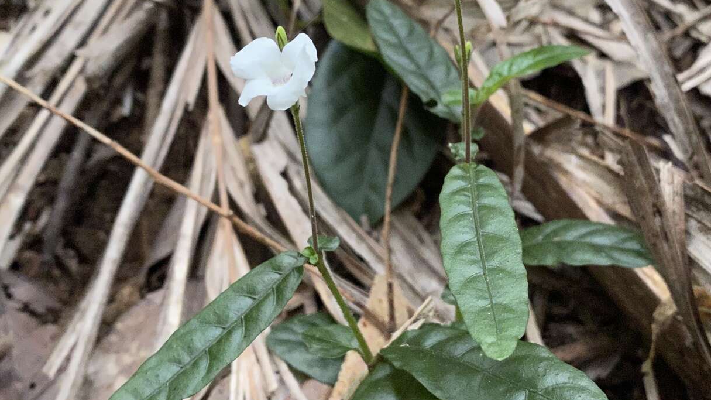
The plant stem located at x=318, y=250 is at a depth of 0.210 metres.
